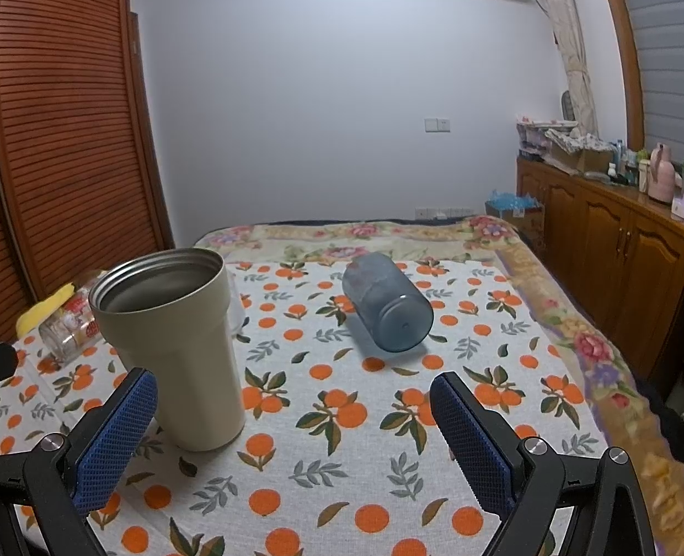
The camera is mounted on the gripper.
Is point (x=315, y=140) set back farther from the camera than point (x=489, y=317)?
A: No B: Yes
B
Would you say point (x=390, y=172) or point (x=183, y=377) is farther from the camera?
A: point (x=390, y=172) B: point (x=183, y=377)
A
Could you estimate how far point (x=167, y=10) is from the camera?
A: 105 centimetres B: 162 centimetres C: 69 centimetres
B
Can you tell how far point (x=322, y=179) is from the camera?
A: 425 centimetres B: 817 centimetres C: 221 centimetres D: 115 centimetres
C
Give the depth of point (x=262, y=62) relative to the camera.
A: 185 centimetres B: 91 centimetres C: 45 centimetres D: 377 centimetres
A
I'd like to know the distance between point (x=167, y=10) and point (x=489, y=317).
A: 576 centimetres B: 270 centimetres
B
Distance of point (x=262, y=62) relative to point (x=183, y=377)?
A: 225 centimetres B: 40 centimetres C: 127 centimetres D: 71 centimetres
A
